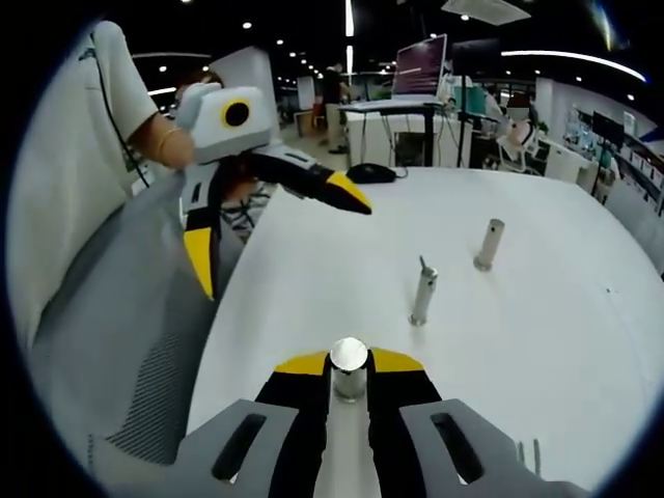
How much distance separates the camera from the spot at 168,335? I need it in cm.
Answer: 18.2 cm.
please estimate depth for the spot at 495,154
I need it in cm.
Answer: 165.9 cm.
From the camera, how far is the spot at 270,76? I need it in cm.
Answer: 318.5 cm.
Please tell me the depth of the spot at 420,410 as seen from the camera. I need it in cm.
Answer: 5.1 cm.
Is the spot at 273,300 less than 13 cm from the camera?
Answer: No.
